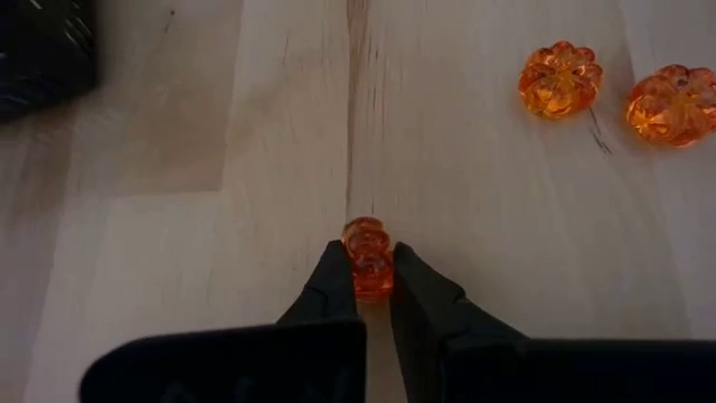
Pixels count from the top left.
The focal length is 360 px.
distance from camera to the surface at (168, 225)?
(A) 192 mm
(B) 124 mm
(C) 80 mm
B
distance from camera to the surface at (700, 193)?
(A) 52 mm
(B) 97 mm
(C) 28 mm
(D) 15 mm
B
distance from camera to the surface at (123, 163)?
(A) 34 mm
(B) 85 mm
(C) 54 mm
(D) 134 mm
D
